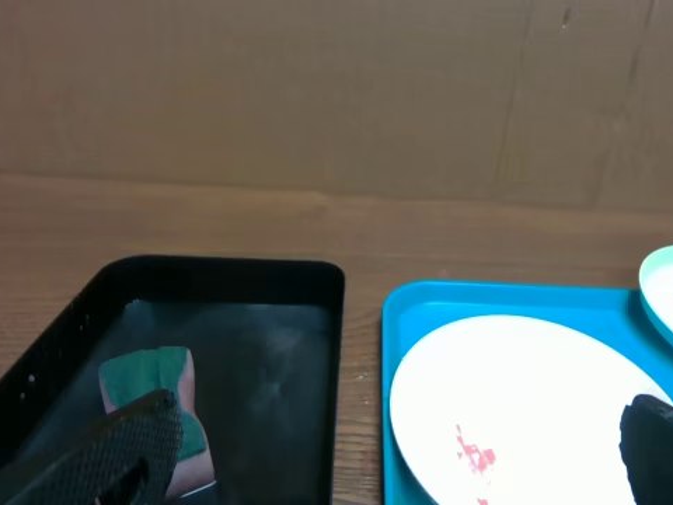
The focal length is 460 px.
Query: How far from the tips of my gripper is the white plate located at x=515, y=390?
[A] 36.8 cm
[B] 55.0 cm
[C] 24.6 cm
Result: C
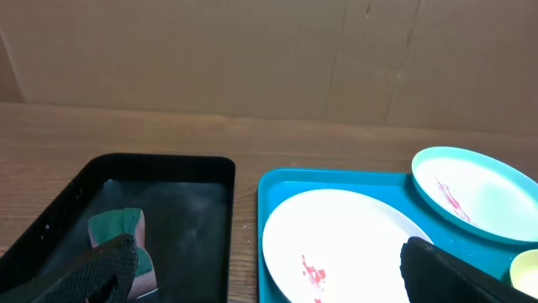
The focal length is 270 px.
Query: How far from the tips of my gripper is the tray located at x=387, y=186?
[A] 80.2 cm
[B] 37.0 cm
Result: B
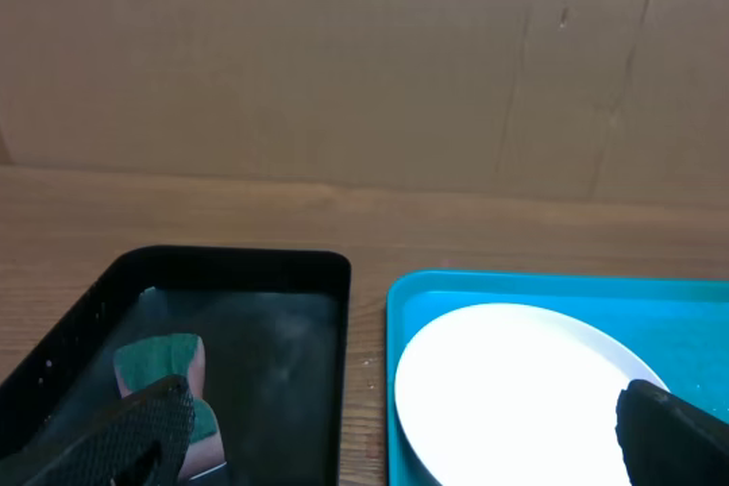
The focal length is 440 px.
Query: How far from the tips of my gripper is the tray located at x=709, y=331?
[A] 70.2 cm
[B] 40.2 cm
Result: B
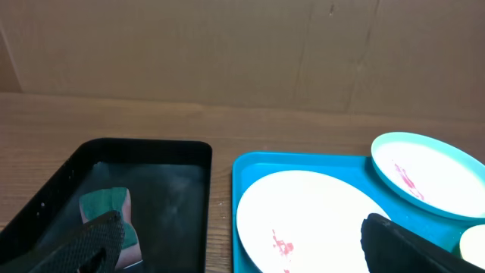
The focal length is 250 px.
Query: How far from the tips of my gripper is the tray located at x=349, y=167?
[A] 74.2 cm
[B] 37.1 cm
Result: B
